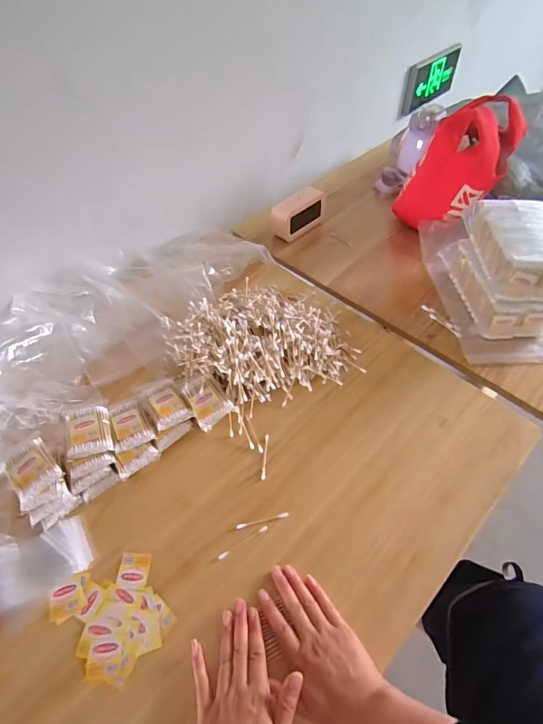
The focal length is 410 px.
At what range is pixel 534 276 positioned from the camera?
0.668m

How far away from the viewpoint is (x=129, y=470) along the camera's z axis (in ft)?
1.933

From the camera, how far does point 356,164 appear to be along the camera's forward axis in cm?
118.1

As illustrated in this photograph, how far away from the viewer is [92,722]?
0.443m

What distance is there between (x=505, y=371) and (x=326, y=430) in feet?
1.096

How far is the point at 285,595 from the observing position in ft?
1.625

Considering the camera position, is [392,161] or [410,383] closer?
[410,383]

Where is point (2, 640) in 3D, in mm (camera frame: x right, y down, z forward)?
(-320, 332, 487)

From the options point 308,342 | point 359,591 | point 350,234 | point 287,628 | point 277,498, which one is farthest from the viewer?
point 350,234

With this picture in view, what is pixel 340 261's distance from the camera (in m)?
0.918

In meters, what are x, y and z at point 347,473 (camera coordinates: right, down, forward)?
(0.112, 0.163, 0.600)

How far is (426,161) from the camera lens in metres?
0.898

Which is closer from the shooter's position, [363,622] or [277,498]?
[363,622]

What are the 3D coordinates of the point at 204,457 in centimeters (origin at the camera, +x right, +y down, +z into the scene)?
(-10.2, 14.6, 62.4)

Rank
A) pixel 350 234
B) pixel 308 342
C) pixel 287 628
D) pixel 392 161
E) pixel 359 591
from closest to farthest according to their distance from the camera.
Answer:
1. pixel 287 628
2. pixel 359 591
3. pixel 308 342
4. pixel 350 234
5. pixel 392 161

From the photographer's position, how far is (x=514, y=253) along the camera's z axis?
0.674 meters

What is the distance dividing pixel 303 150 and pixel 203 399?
87.6 cm

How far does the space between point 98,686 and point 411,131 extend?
125.3 centimetres

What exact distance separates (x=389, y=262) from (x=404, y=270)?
0.141 feet

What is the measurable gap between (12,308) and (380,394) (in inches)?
26.53

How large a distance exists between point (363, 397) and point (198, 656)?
1.391ft

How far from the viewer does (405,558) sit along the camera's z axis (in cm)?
53.4

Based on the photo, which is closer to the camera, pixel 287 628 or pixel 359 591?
pixel 287 628
